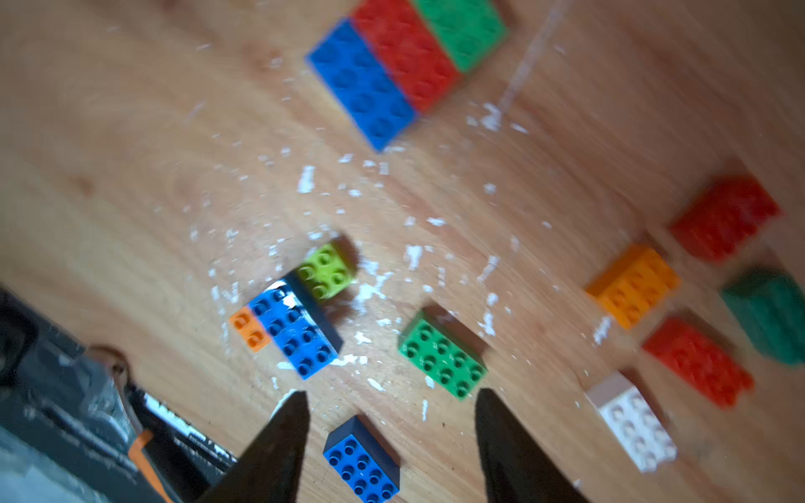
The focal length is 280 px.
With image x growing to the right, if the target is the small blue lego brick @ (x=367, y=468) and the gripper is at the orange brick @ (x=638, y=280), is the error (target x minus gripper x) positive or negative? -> Negative
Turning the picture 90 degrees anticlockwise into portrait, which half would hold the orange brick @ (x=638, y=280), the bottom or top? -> Top
